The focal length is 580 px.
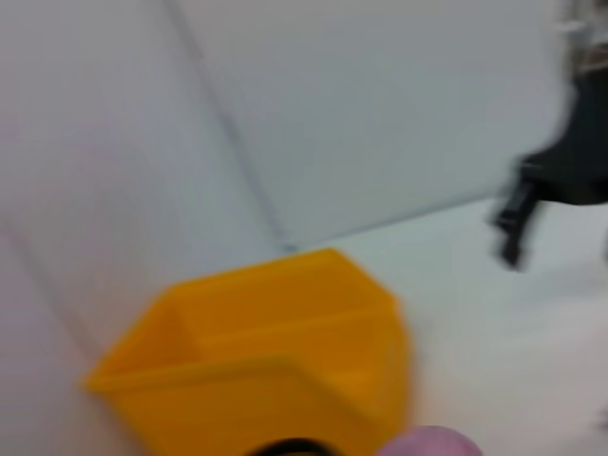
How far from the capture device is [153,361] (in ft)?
1.699

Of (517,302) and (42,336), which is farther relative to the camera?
(517,302)

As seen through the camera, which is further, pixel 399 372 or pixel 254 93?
pixel 254 93

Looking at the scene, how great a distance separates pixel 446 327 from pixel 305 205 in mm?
334

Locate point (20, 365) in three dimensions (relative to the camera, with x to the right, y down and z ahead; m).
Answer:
(-0.195, 0.095, 0.413)

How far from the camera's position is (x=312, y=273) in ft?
1.589

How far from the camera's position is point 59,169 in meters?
0.495

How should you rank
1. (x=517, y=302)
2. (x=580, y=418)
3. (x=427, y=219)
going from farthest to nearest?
(x=427, y=219)
(x=517, y=302)
(x=580, y=418)

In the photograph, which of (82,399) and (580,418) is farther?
(82,399)

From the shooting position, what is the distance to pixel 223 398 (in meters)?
0.404

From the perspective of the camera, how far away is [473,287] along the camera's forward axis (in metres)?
0.566

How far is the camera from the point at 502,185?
0.734 metres

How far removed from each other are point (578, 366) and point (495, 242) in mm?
218

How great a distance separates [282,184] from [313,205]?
0.169 feet

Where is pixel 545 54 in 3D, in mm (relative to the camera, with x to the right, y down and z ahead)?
(276, -196, 651)

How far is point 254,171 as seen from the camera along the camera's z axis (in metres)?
0.804

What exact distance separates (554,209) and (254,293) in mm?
352

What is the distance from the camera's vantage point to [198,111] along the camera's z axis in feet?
2.427

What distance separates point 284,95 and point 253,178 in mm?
128

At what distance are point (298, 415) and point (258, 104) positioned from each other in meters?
0.471

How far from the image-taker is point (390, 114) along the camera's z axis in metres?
0.724

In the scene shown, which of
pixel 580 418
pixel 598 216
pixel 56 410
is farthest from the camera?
pixel 598 216

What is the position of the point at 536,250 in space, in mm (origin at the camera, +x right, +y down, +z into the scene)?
(237, 20, 579)
